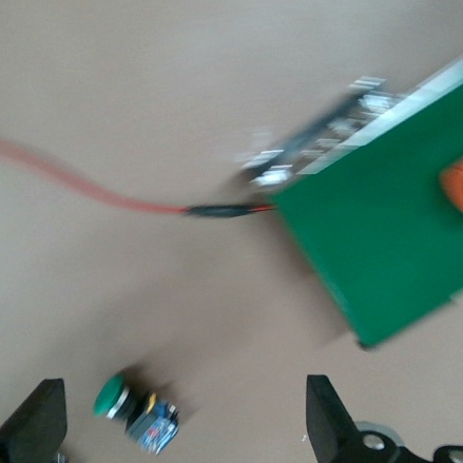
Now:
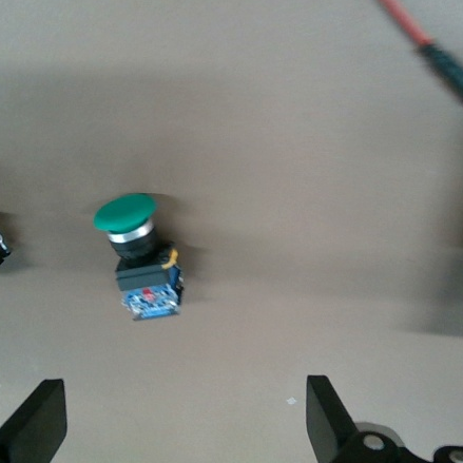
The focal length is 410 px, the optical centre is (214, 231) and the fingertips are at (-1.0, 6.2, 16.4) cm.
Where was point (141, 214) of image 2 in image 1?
[115, 390]
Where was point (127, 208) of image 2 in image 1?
[107, 391]
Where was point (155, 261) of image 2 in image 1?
[142, 410]
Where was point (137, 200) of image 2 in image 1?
[111, 382]
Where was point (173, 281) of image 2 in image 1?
[163, 413]
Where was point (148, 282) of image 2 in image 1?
[147, 424]
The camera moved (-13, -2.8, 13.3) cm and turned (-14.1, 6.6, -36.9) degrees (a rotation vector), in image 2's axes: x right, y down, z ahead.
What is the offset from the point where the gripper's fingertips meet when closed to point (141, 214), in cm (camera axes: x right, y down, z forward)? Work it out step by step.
Same point in image 1: (115, 390)
Lens distortion: small
Without the rotation = (115, 390) rotated by (14.1, -6.6, 36.9) degrees = (26, 189)
Parallax in x = 26 - 141 = -115 px
Pixels from centre = 26 - 214 = -188 px
Depth = (focal length × move right - pixels from centre × move ahead) / parallax = (410 × (-13) - (-188) × 13.3) / (-115) = (-5330 - (-2500.4)) / (-115) = -2829.6 / (-115) = 24.6 cm
Right of the camera = (x - centre x) × depth / focal length = (141 - 214) × 24.6 / 410 = -4.4 cm
Down from the camera = (y - centre y) × depth / focal length = (214 - 231) × 24.6 / 410 = -1.0 cm
Offset = (right, down, depth) - fingertips = (-4.4, -1.0, 24.6) - (-1.0, 6.2, 16.4) = (-3.4, -7.2, 8.2) cm
If I closed now, would that point be between the fingertips? no
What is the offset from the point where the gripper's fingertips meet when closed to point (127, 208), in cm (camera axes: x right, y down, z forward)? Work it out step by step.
Same point in image 1: (107, 391)
Lens distortion: small
Without the rotation = (107, 391) rotated by (14.1, -6.6, 36.9) degrees = (18, 185)
Parallax in x = 18 - 127 = -109 px
Pixels from centre = 18 - 214 = -196 px
Depth = (focal length × move right - pixels from centre × move ahead) / parallax = (410 × (-13) - (-196) × 13.3) / (-109) = (-5330 - (-2606.8)) / (-109) = -2723.2 / (-109) = 25.0 cm
Right of the camera = (x - centre x) × depth / focal length = (127 - 214) × 25.0 / 410 = -5.3 cm
Down from the camera = (y - centre y) × depth / focal length = (208 - 231) × 25.0 / 410 = -1.4 cm
Offset = (right, down, depth) - fingertips = (-5.3, -1.4, 25.0) - (-1.0, 6.2, 16.4) = (-4.3, -7.6, 8.6) cm
If I closed now, would that point be between the fingertips? no
